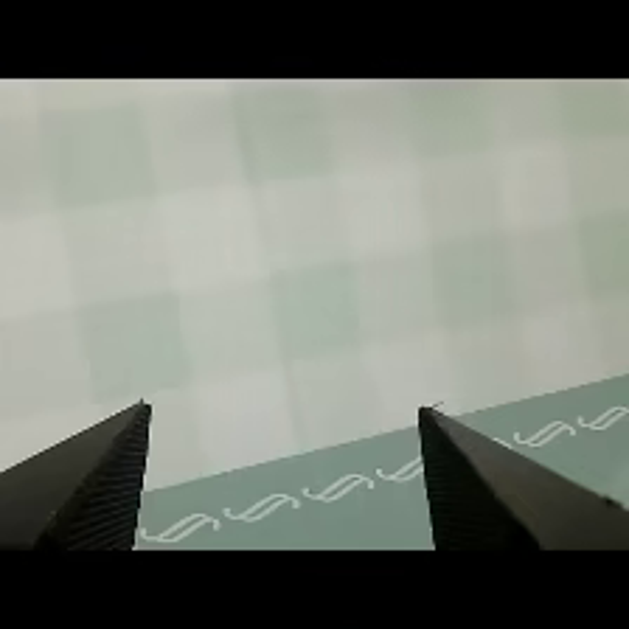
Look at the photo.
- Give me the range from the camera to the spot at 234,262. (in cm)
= 28.5
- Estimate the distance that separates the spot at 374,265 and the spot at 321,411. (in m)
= 0.069
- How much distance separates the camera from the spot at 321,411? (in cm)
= 29.3
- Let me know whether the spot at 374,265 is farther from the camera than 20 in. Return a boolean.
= False
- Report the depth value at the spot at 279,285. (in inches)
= 11.4
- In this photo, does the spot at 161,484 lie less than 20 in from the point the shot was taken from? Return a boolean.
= True
